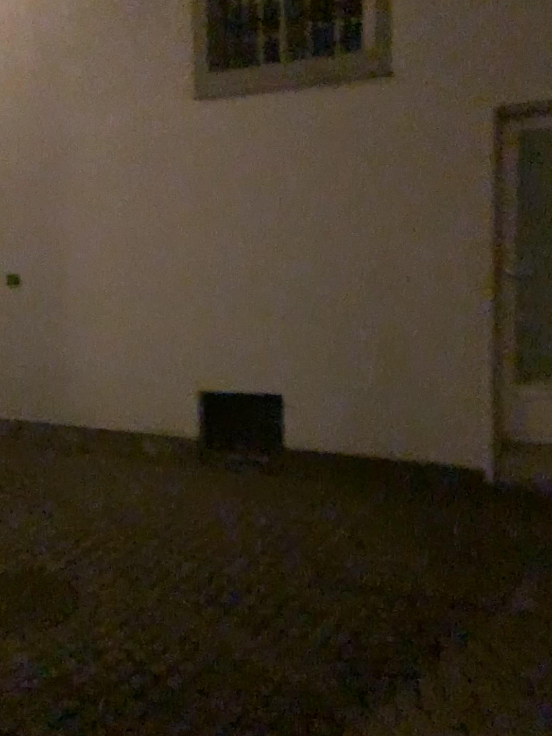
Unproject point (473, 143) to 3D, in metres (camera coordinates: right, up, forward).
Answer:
(1.08, 1.22, 4.47)

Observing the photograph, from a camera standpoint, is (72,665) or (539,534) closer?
(72,665)

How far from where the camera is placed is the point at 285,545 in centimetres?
406

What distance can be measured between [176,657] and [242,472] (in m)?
1.96

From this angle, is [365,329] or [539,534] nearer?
[539,534]

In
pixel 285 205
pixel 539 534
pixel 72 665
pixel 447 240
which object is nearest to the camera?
pixel 72 665

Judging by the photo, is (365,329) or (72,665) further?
(365,329)

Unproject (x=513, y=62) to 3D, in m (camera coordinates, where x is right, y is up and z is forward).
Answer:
(1.25, 1.61, 4.34)

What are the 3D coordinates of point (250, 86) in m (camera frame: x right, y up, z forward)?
(-0.15, 1.70, 4.91)

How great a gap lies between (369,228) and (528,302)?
99 cm

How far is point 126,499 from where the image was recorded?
470cm

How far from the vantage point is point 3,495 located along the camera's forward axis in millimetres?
4761

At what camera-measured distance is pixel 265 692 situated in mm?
2811

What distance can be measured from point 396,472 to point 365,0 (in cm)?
271

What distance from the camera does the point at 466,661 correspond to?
119 inches

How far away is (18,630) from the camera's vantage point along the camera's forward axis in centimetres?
325

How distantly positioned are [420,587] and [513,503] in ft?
3.65

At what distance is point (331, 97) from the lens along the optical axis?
15.6 ft

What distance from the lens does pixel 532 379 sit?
4.73 m

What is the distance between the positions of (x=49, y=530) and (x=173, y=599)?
105cm

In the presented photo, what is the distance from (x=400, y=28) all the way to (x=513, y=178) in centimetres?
105

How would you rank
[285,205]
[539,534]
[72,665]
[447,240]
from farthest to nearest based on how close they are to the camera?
[285,205]
[447,240]
[539,534]
[72,665]

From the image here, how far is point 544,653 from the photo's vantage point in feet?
10.00
